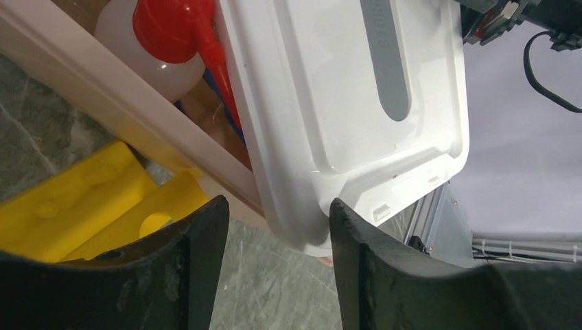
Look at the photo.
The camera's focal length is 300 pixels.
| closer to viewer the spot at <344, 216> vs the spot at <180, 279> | the spot at <180, 279> |
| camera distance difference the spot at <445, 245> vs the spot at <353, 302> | 20.3 inches |
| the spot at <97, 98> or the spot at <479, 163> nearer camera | the spot at <97, 98> |
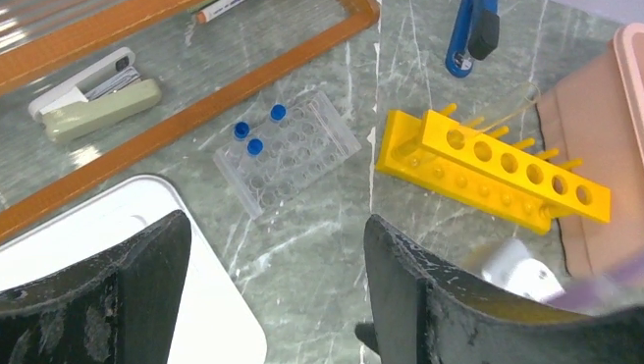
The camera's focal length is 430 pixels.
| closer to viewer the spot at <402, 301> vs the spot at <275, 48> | the spot at <402, 301> |
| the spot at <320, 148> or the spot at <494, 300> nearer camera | the spot at <494, 300> |
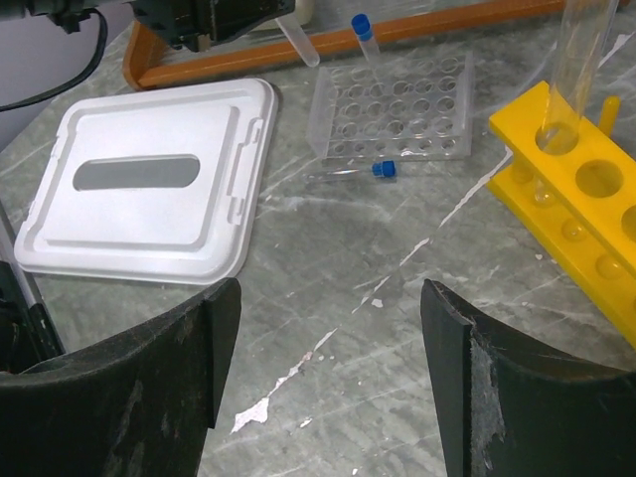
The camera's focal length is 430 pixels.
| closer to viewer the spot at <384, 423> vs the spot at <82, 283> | the spot at <384, 423> |
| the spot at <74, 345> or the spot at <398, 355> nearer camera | the spot at <398, 355> |
